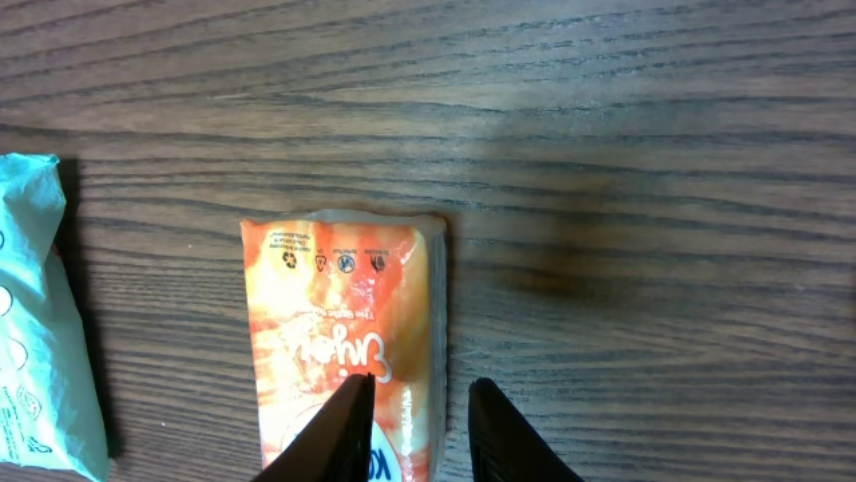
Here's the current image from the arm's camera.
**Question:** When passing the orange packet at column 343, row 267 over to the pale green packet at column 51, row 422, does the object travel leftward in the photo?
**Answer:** yes

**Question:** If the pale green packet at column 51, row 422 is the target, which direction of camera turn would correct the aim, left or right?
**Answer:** left

